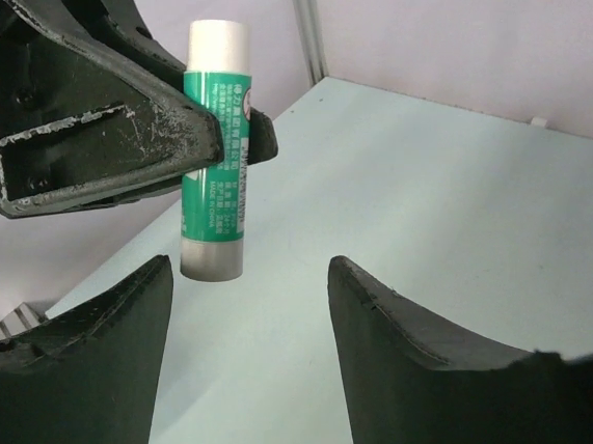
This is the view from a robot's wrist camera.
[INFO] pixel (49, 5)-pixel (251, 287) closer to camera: pixel (49, 5)
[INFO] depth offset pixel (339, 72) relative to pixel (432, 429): 886 millimeters
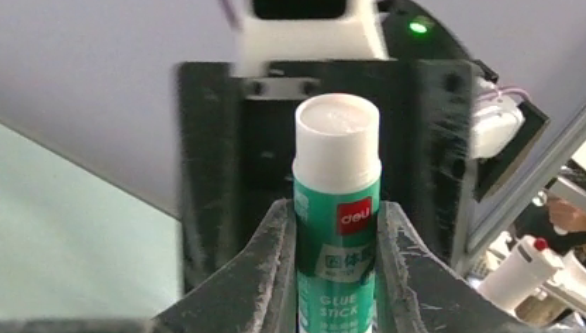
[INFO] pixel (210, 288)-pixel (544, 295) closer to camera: pixel (210, 288)
